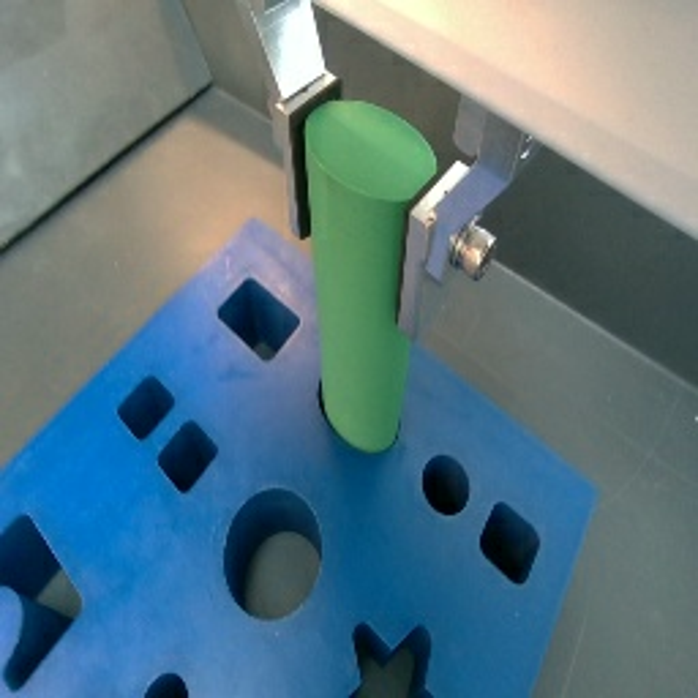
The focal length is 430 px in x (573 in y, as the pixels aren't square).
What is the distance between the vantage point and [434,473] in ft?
0.720

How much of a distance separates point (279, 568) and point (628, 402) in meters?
0.238

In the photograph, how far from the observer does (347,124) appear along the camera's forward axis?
12.6 cm

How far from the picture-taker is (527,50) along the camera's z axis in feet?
0.236

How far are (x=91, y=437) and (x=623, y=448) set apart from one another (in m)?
0.306

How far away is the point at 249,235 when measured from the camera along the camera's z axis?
0.890 feet

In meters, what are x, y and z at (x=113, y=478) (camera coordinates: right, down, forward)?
(-0.108, 0.046, 0.200)

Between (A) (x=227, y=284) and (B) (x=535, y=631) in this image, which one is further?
(A) (x=227, y=284)

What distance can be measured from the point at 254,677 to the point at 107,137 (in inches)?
14.12

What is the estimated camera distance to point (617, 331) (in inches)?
11.71

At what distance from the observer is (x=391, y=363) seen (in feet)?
0.517

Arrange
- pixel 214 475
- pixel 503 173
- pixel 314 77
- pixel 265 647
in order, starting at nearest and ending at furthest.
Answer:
1. pixel 503 173
2. pixel 314 77
3. pixel 265 647
4. pixel 214 475

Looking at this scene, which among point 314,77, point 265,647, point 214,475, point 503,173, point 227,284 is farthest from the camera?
point 227,284

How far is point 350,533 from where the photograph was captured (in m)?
0.191

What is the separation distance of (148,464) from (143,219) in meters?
0.200

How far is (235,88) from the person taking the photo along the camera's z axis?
419mm

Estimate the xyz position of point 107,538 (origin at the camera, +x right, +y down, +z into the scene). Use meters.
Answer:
(-0.104, 0.063, 0.187)

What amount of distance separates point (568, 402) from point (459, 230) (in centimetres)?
21.2

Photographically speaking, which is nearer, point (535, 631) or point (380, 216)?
point (380, 216)

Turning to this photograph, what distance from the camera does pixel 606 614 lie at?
223mm

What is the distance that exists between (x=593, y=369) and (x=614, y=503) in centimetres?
7.2

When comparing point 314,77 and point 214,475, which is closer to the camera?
point 314,77

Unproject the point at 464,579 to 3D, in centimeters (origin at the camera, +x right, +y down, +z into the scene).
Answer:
(5.4, 7.5, 18.3)
